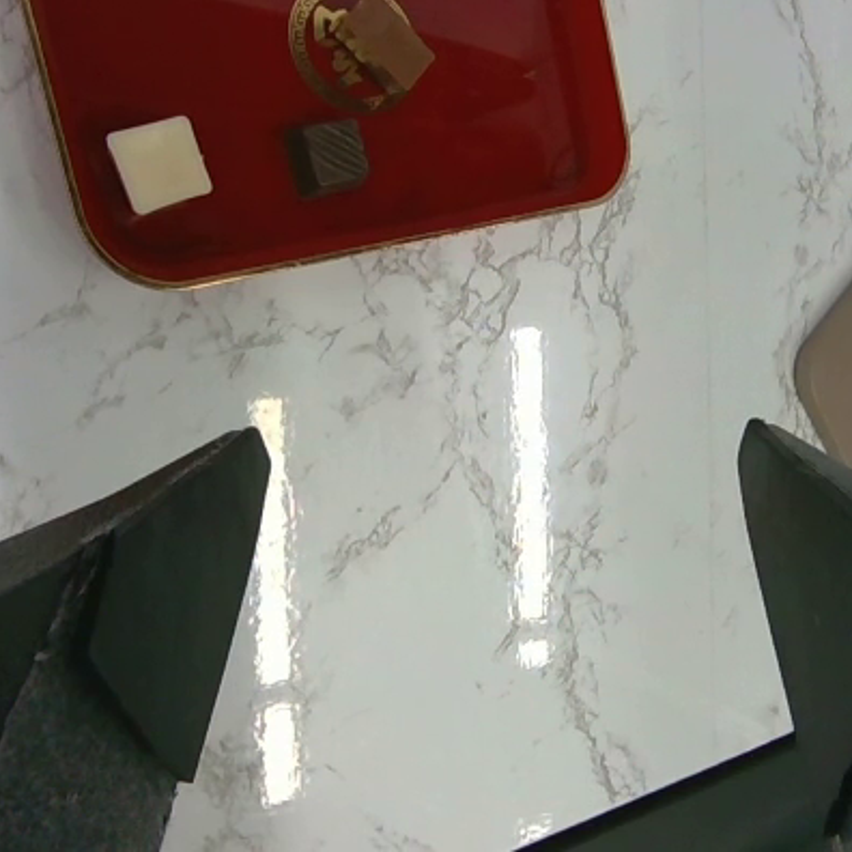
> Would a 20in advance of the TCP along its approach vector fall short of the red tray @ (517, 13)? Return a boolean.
False
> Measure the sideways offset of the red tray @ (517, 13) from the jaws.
0.3in to the right
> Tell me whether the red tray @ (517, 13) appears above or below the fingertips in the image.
Above
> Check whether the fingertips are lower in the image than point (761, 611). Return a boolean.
False
